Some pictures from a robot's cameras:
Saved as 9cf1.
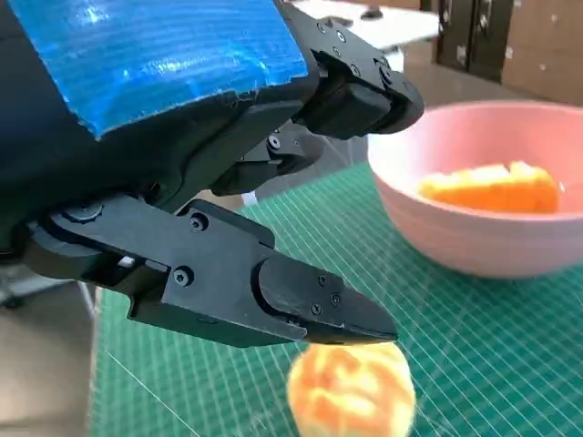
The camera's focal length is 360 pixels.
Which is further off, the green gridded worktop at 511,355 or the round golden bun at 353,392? The green gridded worktop
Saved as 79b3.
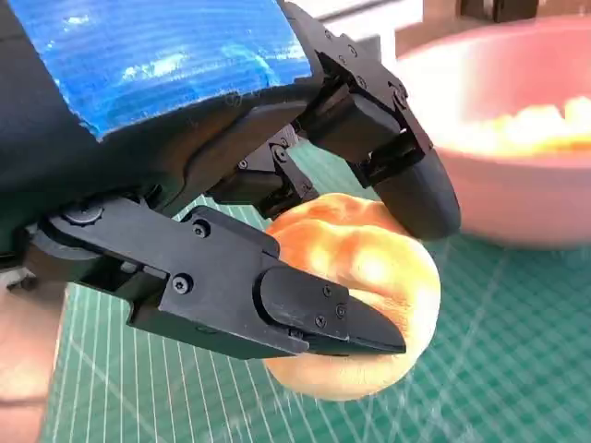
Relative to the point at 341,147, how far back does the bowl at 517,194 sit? 5.1 cm
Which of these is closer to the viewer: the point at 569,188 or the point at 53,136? The point at 53,136
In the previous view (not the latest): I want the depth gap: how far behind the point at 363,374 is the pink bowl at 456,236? 3.8 cm
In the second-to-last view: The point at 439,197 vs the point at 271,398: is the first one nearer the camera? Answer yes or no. No
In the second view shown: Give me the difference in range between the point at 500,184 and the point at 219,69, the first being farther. 11.0 cm
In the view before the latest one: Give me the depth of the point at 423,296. 29.0 cm
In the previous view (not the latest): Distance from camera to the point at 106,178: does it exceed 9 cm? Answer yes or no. No
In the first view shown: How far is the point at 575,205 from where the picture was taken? 28.7 cm
